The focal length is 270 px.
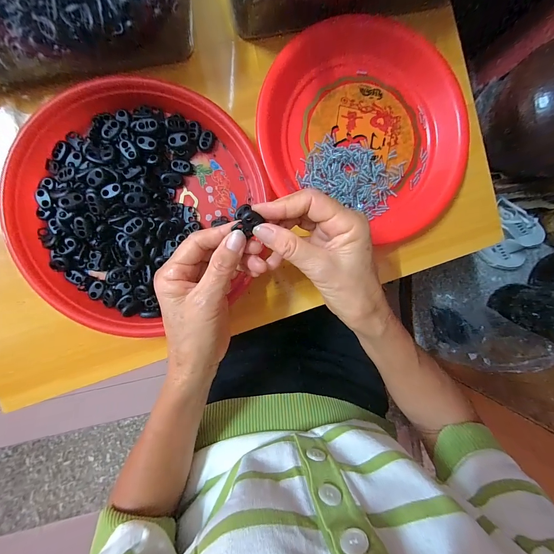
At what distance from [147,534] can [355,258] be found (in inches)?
11.18

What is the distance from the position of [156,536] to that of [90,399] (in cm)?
76.0

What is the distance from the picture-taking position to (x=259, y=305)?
0.997 ft

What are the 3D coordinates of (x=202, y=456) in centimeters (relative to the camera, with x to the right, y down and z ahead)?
(-8.5, 20.3, 31.3)

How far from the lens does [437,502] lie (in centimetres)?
20.8

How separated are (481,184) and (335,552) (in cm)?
38.9

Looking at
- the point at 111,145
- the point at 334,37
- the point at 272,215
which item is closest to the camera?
the point at 272,215

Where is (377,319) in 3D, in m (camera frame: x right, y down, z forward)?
(0.080, 0.033, 0.221)

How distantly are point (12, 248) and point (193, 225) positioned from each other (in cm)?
15.9

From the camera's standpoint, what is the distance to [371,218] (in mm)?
313

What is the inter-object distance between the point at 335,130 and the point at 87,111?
25.2cm

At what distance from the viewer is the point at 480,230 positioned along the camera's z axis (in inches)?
13.28

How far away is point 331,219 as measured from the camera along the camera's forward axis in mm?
204

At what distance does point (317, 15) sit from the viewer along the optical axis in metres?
0.26

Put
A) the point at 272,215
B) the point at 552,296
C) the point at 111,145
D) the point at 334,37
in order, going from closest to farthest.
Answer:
the point at 272,215
the point at 111,145
the point at 334,37
the point at 552,296

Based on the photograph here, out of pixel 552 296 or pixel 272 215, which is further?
pixel 552 296

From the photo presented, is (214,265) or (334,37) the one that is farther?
(334,37)

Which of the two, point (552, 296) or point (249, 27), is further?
point (552, 296)

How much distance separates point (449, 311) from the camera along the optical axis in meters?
0.81

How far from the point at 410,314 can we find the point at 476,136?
1.961 ft

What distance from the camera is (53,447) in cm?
75.9

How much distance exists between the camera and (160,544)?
0.759ft

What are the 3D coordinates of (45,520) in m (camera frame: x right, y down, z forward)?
(-0.660, 0.690, 0.779)
